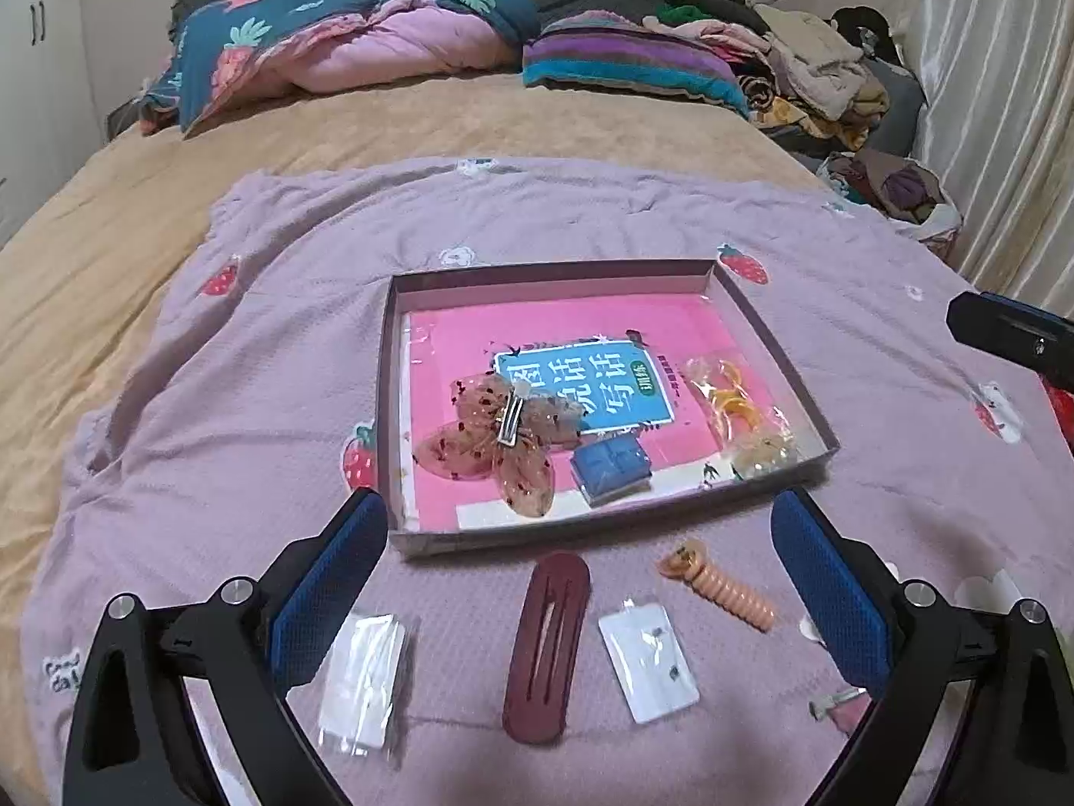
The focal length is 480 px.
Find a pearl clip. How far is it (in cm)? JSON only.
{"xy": [766, 451], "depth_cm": 30.4}
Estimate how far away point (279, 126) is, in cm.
77.4
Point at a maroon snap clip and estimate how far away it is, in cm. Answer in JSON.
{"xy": [545, 643], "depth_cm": 21.6}
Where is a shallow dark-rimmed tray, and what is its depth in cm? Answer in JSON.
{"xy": [393, 412], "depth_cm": 30.8}
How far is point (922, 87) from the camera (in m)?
1.299
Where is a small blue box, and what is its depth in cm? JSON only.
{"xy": [612, 469], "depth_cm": 28.4}
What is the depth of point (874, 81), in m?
1.383
